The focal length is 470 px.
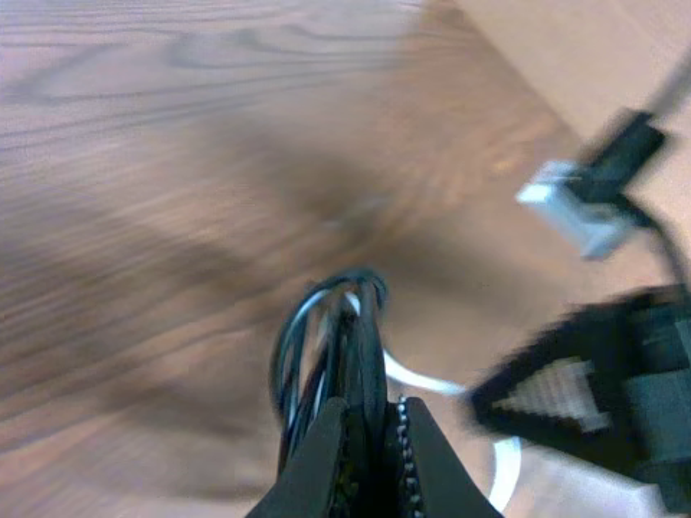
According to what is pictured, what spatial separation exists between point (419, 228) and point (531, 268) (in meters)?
0.151

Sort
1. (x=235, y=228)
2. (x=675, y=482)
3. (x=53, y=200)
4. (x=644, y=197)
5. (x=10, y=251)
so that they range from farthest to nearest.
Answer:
(x=644, y=197)
(x=235, y=228)
(x=53, y=200)
(x=10, y=251)
(x=675, y=482)

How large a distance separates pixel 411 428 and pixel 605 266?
0.610 metres

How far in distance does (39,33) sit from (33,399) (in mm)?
301

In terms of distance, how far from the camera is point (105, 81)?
1.311 ft

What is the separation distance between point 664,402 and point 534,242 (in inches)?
16.61

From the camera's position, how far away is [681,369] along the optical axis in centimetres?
14.8

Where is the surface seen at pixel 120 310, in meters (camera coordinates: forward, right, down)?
(0.313, -0.146, 0.033)

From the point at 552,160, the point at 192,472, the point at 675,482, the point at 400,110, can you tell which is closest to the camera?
the point at 675,482

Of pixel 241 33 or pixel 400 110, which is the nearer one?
pixel 241 33

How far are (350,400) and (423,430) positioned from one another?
0.022m

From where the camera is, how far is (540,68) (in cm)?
74.8

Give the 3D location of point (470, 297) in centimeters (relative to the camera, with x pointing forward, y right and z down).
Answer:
(45.6, 12.3, 3.8)

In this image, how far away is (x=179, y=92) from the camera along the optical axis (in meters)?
0.428

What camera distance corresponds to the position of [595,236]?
171 millimetres

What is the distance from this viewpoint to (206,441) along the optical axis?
29.5 cm

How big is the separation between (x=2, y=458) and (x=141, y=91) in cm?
29.4

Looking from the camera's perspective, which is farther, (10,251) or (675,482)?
(10,251)

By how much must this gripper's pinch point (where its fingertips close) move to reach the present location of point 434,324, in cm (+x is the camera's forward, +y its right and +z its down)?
(32.4, 7.5, 2.5)

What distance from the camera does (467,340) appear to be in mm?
426

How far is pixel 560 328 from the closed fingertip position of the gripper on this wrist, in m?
0.116

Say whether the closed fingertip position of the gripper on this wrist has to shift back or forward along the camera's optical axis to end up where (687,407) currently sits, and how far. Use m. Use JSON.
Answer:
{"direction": "forward", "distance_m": 0.049}

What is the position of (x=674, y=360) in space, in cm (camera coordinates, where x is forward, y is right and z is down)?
(15.0, 11.1, 3.4)

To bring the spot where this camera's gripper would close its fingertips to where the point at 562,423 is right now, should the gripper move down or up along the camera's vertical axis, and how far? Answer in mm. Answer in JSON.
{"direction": "down", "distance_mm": 33}

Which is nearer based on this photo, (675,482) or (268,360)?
(675,482)

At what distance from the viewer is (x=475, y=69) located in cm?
70.5

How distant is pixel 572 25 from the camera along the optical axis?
687 mm
